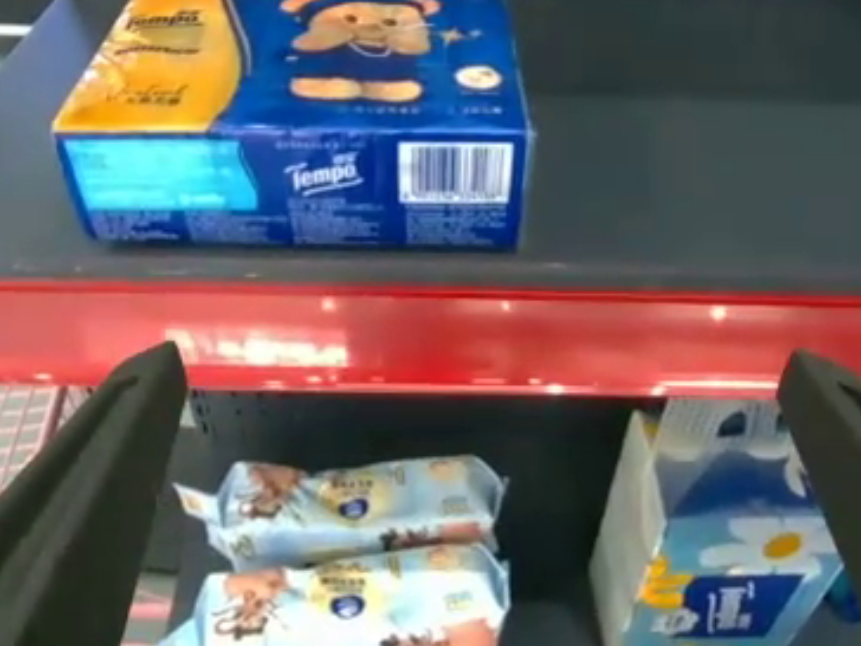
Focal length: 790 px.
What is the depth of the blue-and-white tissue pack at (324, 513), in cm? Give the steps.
Physical size ≈ 24.1 cm
Edges: (195, 517), (498, 509)
Apparent size = sqrt((498 - 195)^2 + (517 - 509)^2) = 303 px
Depth = focal length * physical size / apparent size = 790 * 24.1 / 303 = 62.8 cm
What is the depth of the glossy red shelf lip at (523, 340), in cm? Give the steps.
Physical size ≈ 3.7 cm
Edges: (522, 390), (525, 289)
Apparent size = sqrt((525 - 522)^2 + (390 - 289)^2) = 101 px
Depth = focal length * physical size / apparent size = 790 * 3.7 / 101 = 28.9 cm
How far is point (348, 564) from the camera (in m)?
0.575
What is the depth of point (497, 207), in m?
0.276
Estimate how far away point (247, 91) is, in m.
0.271
